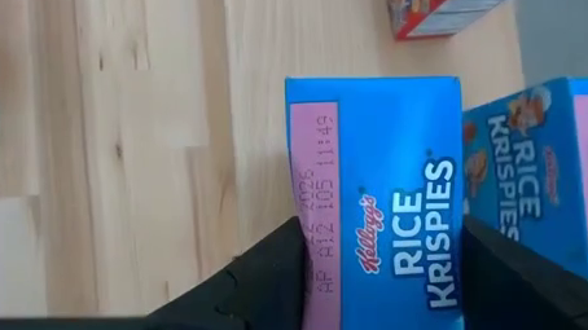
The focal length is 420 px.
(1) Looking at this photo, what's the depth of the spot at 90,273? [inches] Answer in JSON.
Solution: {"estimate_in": 13.8}
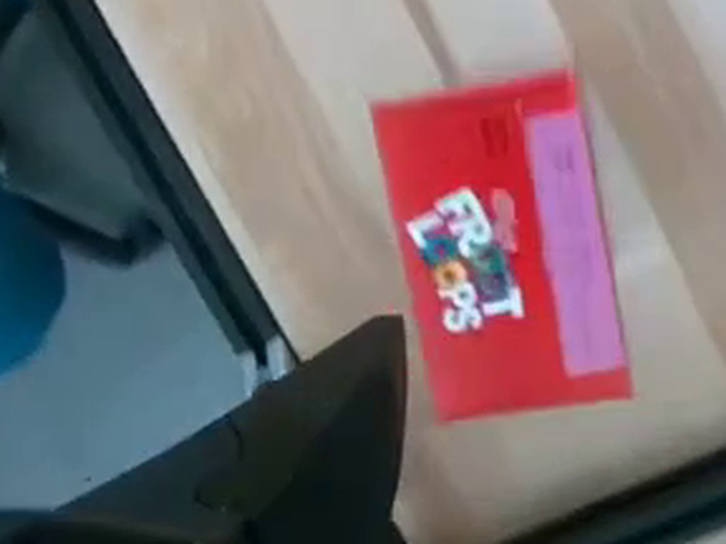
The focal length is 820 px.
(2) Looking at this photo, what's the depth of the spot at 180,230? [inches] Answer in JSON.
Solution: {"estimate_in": 12.6}
